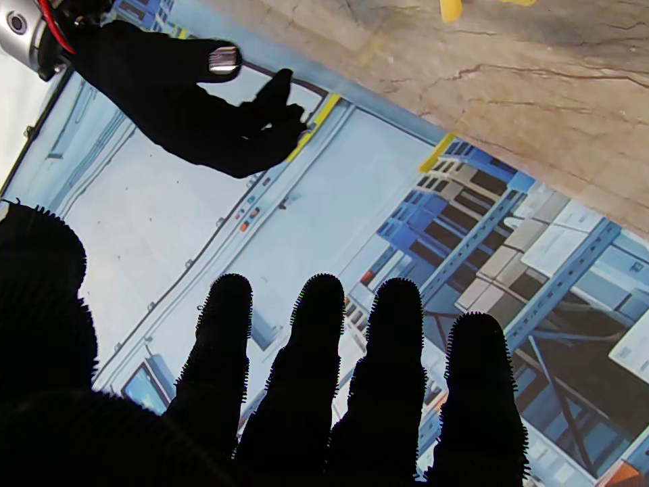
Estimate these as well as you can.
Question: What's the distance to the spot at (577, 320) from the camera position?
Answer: 429 mm.

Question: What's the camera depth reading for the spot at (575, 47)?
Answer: 268 mm.

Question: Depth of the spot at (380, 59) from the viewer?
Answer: 490 mm.

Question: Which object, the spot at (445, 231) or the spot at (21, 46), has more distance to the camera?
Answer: The spot at (445, 231).

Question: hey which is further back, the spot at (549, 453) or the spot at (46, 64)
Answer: The spot at (549, 453).

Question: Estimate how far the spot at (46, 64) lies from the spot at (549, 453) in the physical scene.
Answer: 555 mm.

